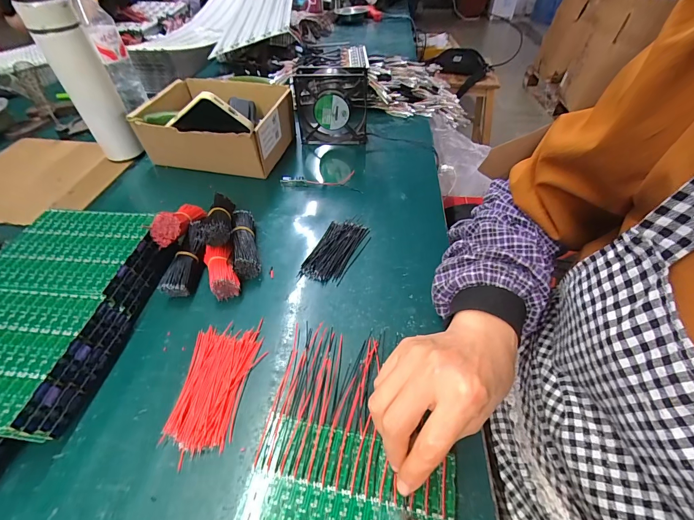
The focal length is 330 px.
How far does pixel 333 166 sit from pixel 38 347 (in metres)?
0.501

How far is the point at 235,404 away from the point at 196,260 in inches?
7.30

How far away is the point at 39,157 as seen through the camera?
22.79 inches

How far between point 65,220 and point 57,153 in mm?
296

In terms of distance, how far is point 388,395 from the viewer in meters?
0.233

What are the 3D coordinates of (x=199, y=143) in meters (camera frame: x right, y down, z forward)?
(-0.227, -0.180, 0.515)

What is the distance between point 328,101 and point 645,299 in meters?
0.503

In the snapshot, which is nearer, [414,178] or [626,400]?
[626,400]

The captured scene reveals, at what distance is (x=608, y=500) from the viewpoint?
8.95 inches

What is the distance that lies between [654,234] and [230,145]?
1.641ft

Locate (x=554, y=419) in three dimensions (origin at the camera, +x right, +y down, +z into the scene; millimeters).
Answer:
(171, 131, 275)

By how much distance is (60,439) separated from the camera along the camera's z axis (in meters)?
0.286

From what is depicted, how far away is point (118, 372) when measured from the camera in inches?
12.91

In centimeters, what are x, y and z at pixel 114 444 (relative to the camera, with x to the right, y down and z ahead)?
(-19.6, 15.6, 28.2)

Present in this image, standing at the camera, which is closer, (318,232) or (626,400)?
(626,400)

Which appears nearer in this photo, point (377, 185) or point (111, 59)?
point (377, 185)

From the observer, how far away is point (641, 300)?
0.196 m

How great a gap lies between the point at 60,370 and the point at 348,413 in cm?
24.9

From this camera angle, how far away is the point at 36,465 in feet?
0.890

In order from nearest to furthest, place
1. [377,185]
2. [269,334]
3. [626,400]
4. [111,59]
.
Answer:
[626,400] < [269,334] < [377,185] < [111,59]

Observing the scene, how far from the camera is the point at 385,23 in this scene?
1245 millimetres

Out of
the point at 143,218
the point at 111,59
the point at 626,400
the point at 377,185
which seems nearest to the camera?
the point at 626,400

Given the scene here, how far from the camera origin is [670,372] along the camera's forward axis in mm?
178
